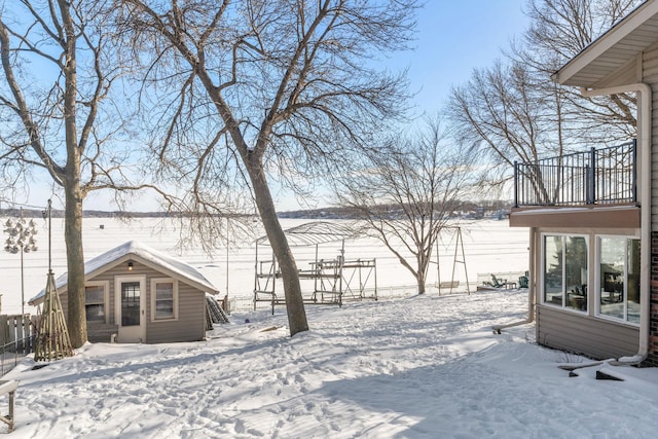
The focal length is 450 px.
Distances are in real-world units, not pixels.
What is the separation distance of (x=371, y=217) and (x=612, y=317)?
18.2 meters

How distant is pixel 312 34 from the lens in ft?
36.2

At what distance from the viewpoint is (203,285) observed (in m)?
14.3

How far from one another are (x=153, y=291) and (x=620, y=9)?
17860 millimetres

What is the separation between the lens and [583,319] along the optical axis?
913 centimetres

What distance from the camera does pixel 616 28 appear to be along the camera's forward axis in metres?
7.47

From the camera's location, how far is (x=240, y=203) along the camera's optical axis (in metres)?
12.8

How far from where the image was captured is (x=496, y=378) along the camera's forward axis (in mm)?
7277

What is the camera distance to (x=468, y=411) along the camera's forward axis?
569cm

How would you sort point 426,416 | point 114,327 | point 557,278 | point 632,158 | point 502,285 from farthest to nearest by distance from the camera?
point 502,285
point 114,327
point 557,278
point 632,158
point 426,416

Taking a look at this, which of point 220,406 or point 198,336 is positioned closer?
point 220,406

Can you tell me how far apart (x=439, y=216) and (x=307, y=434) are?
22443 mm

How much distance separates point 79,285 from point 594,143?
17003 millimetres

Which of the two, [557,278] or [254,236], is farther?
[254,236]

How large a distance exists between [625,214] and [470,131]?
15782 mm

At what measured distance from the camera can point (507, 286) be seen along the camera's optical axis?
26.3m

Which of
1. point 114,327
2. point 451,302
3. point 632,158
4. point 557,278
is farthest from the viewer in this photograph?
point 451,302

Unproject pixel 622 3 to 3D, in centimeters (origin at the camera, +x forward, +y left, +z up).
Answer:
(1484, -972, 715)

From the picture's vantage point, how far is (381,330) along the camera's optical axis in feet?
42.0

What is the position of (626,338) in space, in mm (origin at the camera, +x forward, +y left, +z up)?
(8008, -5319, -2131)

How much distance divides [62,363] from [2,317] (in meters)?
3.39

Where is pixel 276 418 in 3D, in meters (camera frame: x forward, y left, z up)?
(5.58, 0.66, -2.48)
